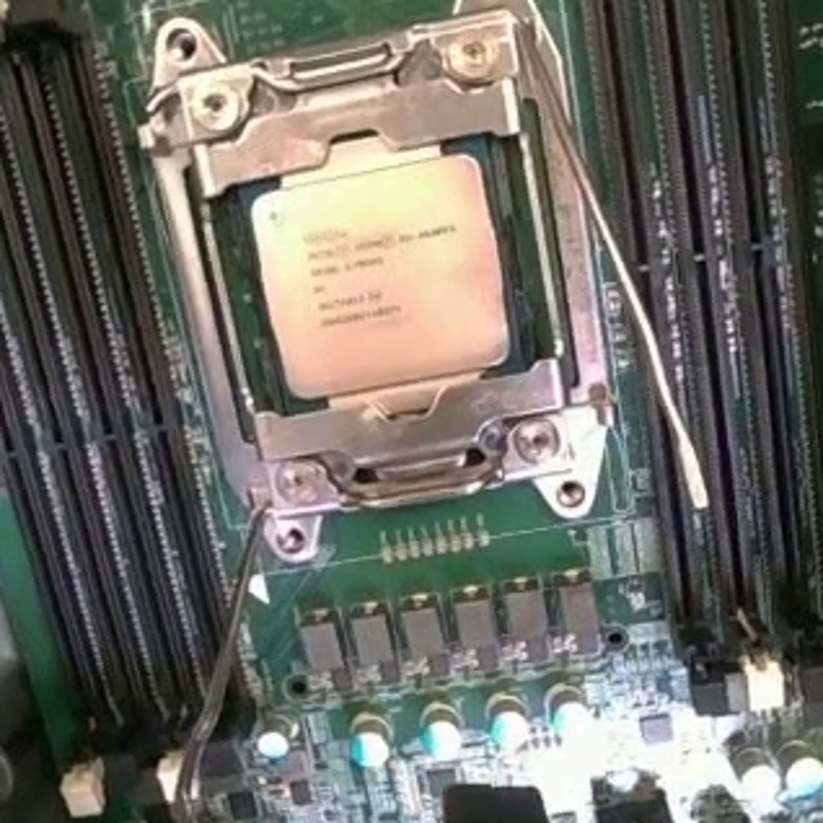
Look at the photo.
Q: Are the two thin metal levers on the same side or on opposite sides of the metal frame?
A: The two levers are on opposite sides of the frame.
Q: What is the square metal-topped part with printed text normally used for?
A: Running a computer's instructions
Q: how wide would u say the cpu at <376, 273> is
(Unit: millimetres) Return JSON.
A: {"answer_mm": 43}
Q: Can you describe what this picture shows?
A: A close-up of a green computer motherboard with a processor seated in a metal socket frame, long dark memory slots on both sides, and small electronic components below.
